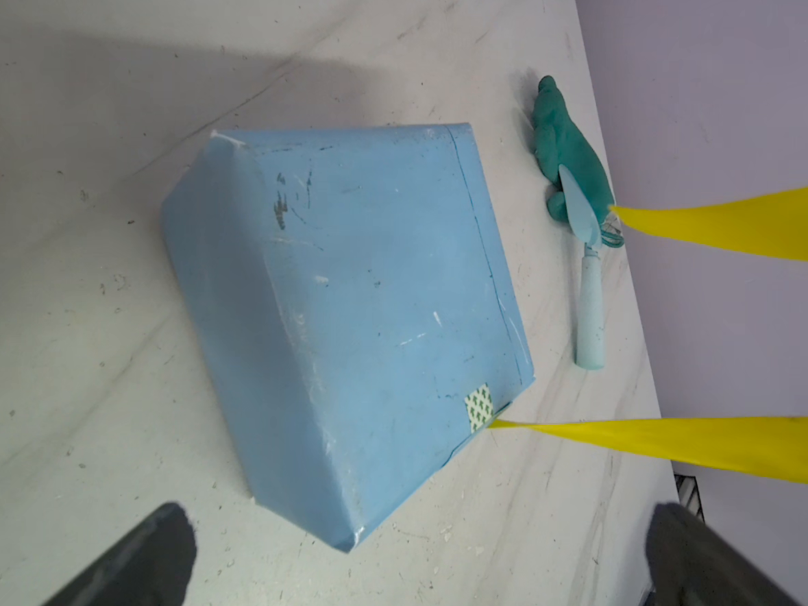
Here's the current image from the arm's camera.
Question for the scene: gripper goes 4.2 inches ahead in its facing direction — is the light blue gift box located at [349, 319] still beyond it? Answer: No
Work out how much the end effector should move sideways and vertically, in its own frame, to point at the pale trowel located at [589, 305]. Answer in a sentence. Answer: You'd move 6.2 inches to the right and 5.7 inches down.
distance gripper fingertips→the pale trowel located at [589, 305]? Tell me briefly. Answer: Around 15.3 inches, I'd say.
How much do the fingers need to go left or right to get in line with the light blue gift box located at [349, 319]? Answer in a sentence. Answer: That's 1.1 inches to the left.
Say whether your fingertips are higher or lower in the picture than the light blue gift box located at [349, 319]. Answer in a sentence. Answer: In the picture, the fingertips appear lower than the light blue gift box located at [349, 319].
